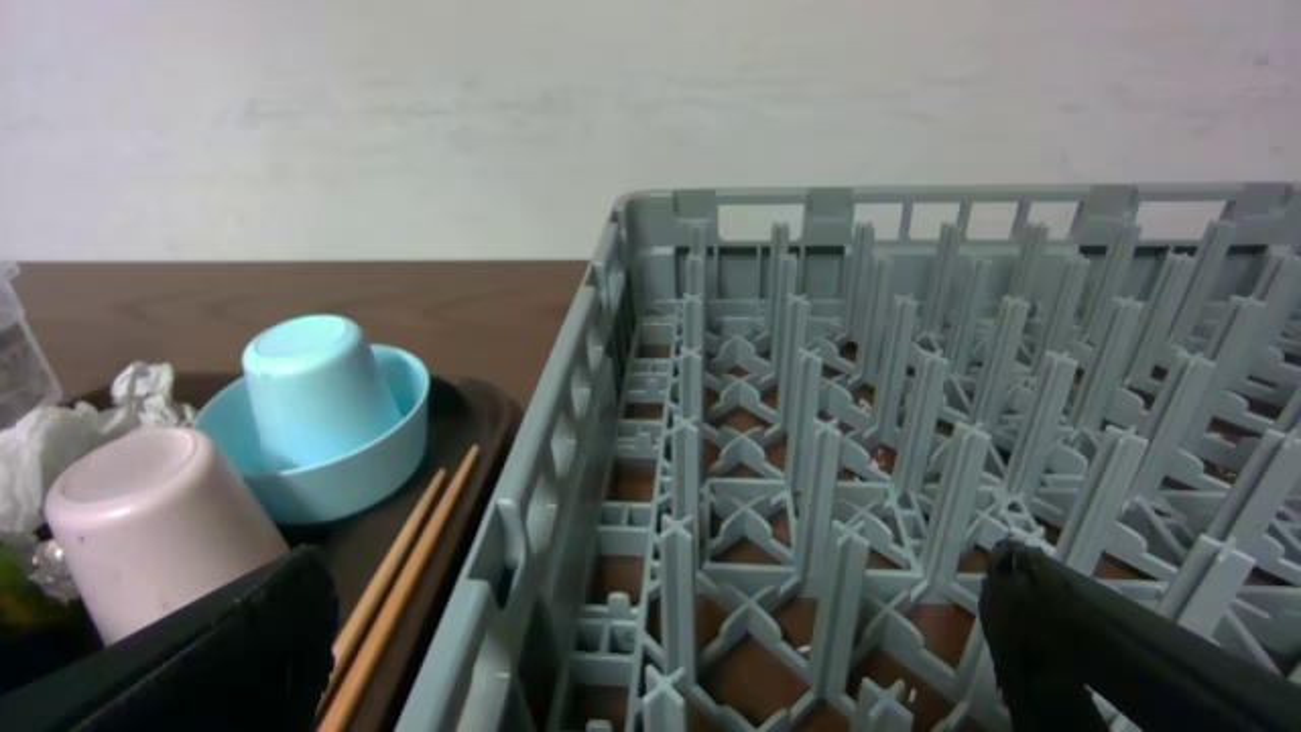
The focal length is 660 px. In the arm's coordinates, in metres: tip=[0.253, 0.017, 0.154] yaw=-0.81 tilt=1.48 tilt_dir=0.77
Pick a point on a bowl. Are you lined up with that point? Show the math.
Bowl: at (377, 472)
Spot straight below the gripper: below the picture
Offset right in the picture ~ -0.151 m
Offset up in the picture ~ 0.202 m
Picture right, in the arm's axes = (cos(yaw), sin(yaw)) = (cos(-0.81), sin(-0.81)) = (0.689, -0.724)
Picture up, in the arm's axes = (-sin(yaw), cos(yaw)) = (0.724, 0.689)
Move = offset right * picture right + offset up * picture up = -0.151 * (0.689, -0.724) + 0.202 * (0.724, 0.689) = (0.042, 0.249) m
Target = tip + move = (0.253, 0.017) + (0.042, 0.249) = (0.295, 0.266) m
Distance to move = sqrt(0.042**2 + 0.249**2) = 0.253 m
Lined up (within 0.02 m)? 0.253 >= 0.02, so no
